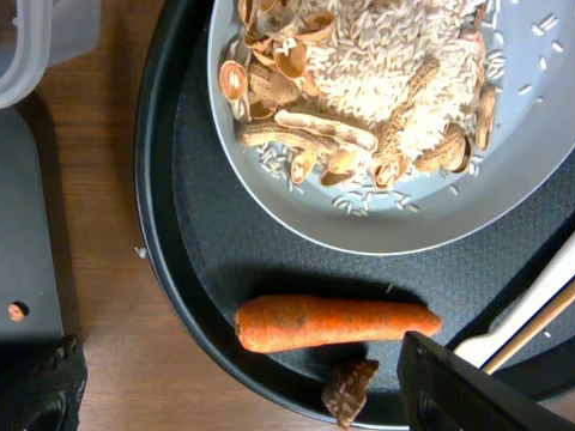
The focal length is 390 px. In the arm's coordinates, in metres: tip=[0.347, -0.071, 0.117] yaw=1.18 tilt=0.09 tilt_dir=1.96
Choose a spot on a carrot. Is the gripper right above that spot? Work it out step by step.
Carrot: pixel (285, 322)
Spot straight below the gripper: (228, 192)
Gap right in the picture ≈ 0.030 m
Gap up in the picture ≈ -0.069 m
Picture right, in the arm's axes = (cos(yaw), sin(yaw)) = (cos(1.18), sin(1.18)) = (0.381, 0.925)
Picture up, in the arm's axes = (-sin(yaw), cos(yaw)) = (-0.925, 0.381)
Move = gap right × picture right + gap up × picture up = 0.030 × (0.381, 0.925) + (-0.069) × (-0.925, 0.381) = (0.075, 0.001) m
Goal = tip + move = (0.347, -0.071) + (0.075, 0.001) = (0.422, -0.070) m
Distance to move = √(0.075² + 0.001²) = 0.075 m
Lined up (within 0.02 m)? 0.075 ≥ 0.02, so no
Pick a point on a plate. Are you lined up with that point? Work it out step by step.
Plate: pixel (540, 129)
Spot straight below the gripper: (228, 192)
Gap right in the picture ≈ 0.160 m
Gap up in the picture ≈ 0.035 m
Picture right, in the arm's axes = (cos(yaw), sin(yaw)) = (cos(1.18), sin(1.18)) = (0.381, 0.925)
Picture up, in the arm's axes = (-sin(yaw), cos(yaw)) = (-0.925, 0.381)
Move = gap right × picture right + gap up × picture up = 0.160 × (0.381, 0.925) + 0.035 × (-0.925, 0.381) = (0.029, 0.161) m
Goal = tip + move = (0.347, -0.071) + (0.029, 0.161) = (0.376, 0.090) m
Distance to move = √(0.029² + 0.161²) = 0.164 m
Lined up (within 0.02 m)? 0.164 ≥ 0.02, so no
